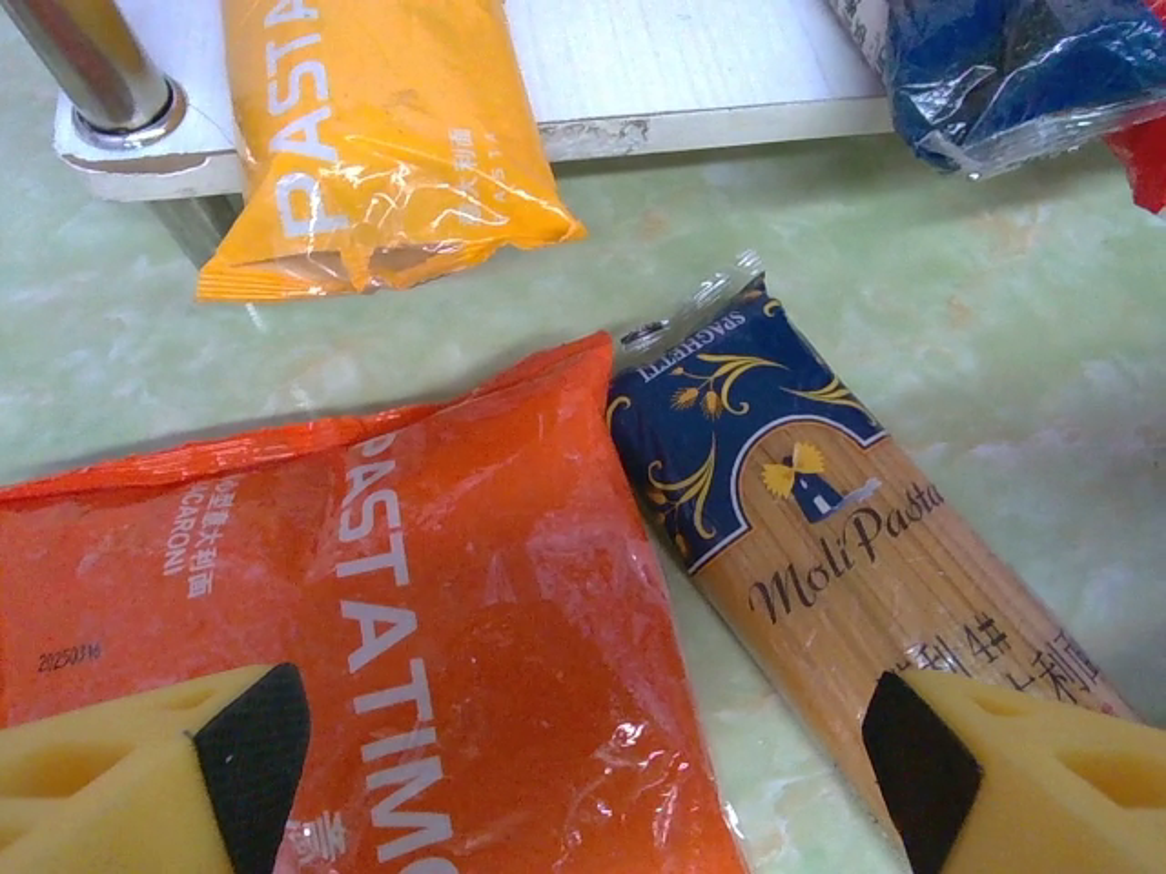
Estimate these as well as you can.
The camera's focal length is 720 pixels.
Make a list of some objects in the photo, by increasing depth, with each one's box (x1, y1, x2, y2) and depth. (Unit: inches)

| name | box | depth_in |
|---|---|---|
| spaghetti package | [0, 335, 745, 874] | 6.2 |
| spaghetti package | [199, 0, 585, 300] | 6.5 |
| dark blue plastic package | [885, 0, 1166, 177] | 7.5 |
| spaghetti package | [609, 259, 1131, 827] | 7.6 |
| white shelf rack | [55, 0, 891, 202] | 8.8 |

